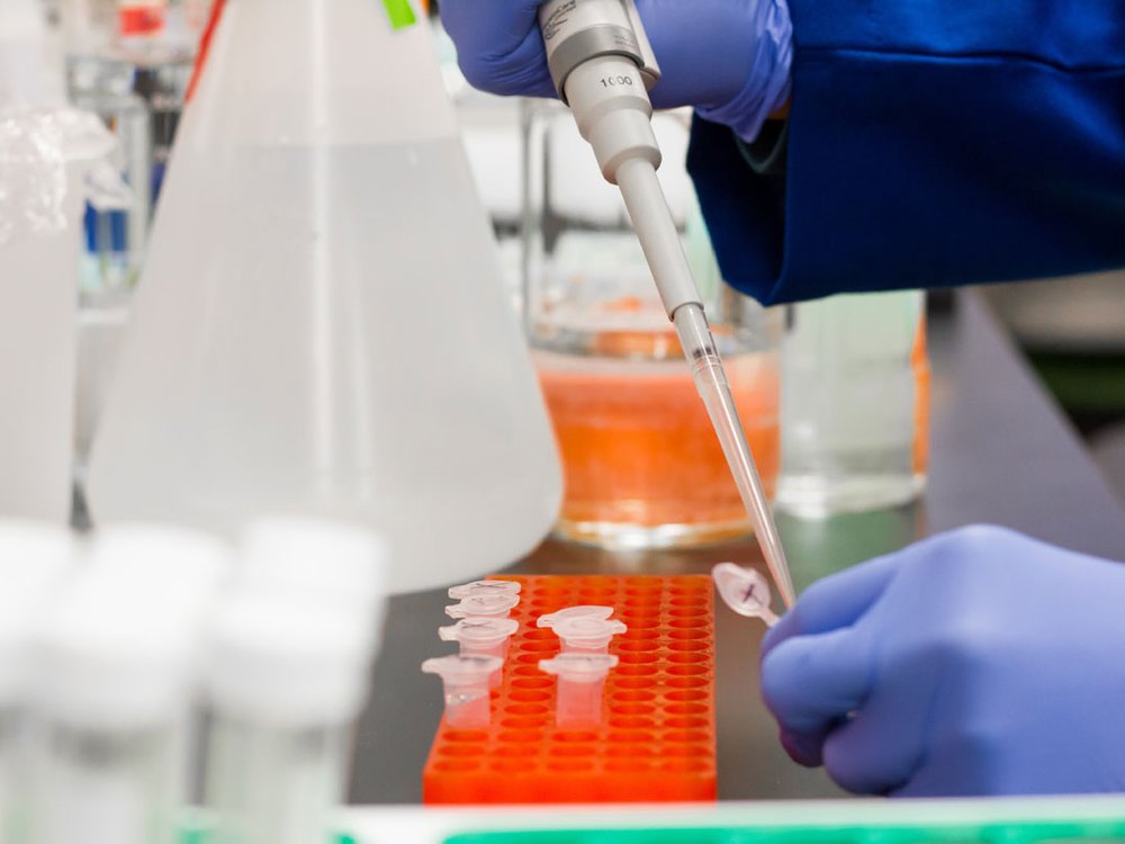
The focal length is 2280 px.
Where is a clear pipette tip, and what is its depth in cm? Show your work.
Pixel: (731, 439)
Edge pixels: (684, 306), (792, 603)
Span in pixels = √((792 − 684)² + (603 − 306)²) = 316 px
True span ≈ 7.7 cm
Distance = focal length × true span / span in pixels = 2280 × 7.7 / 316 = 55.6 cm
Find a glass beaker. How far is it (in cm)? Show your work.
Pixel: (632, 353)
Edge pixels: (561, 107), (686, 542)
Span in pixels = √((686 − 561)² + (542 − 107)²) = 453 px
True span ≈ 14.4 cm
Distance = focal length × true span / span in pixels = 2280 × 14.4 / 453 = 72.5 cm
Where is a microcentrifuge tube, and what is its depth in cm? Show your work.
Pixel: (480, 635)
Edge pixels: (438, 635), (519, 628)
Span in pixels = √((519 − 438)² + (635 − 628)²) = 81 px
True span ≈ 1.9 cm
Distance = focal length × true span / span in pixels = 2280 × 1.9 / 81 = 53.5 cm
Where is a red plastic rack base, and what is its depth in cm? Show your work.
Pixel: (633, 706)
Edge pixels: (426, 802), (712, 634)
Span in pixels = √((712 − 426)² + (802 − 634)²) = 332 px
True span ≈ 7.2 cm
Distance = focal length × true span / span in pixels = 2280 × 7.2 / 332 = 49.4 cm
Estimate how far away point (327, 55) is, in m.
0.637
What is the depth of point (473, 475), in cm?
64.3
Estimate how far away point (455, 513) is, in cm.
63.4
